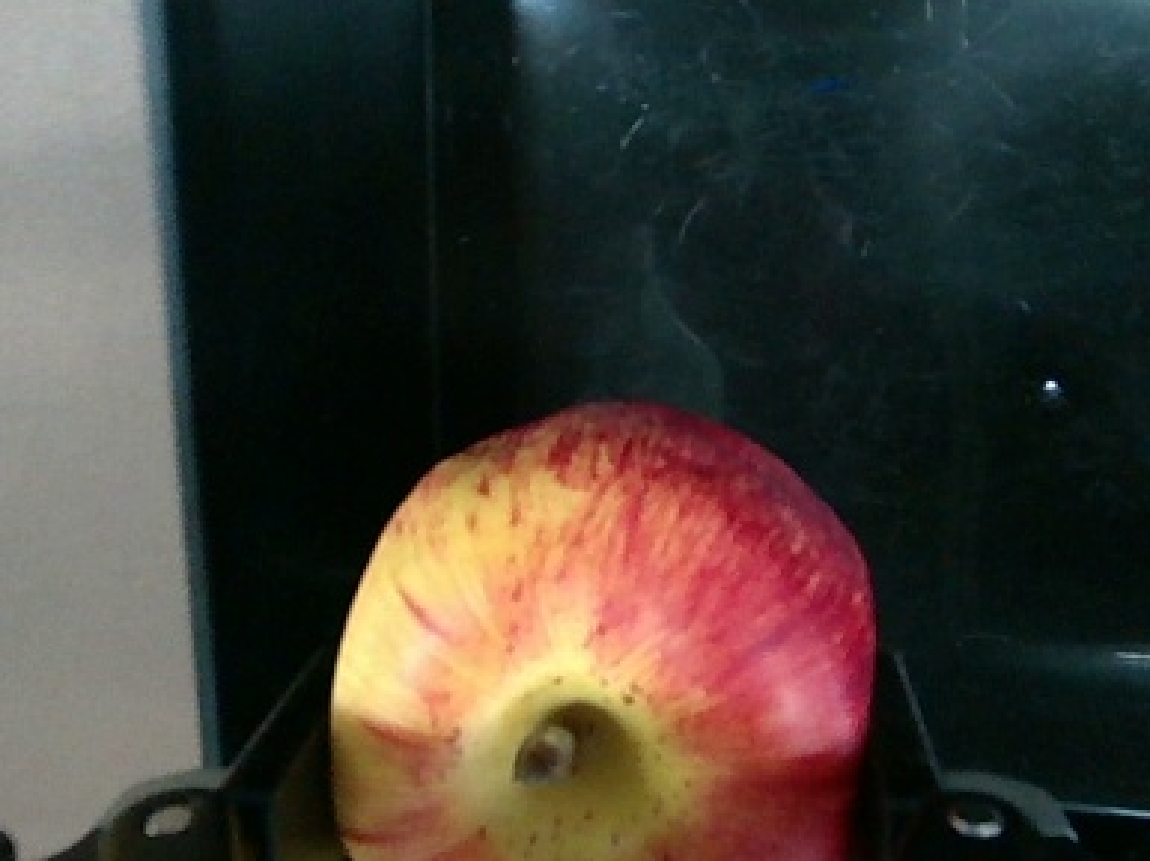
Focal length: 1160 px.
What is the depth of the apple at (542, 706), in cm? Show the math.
Physical size ≈ 6.3 cm
Edge pixels: (329, 706), (871, 706)
Size in the image = 871 - 329 = 542 px
Distance from the camera = focal length * physical size / size in the image = 1160 * 6.3 / 542 = 13.5 cm
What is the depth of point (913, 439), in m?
0.28
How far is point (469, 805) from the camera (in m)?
0.13
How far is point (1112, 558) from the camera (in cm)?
27.7
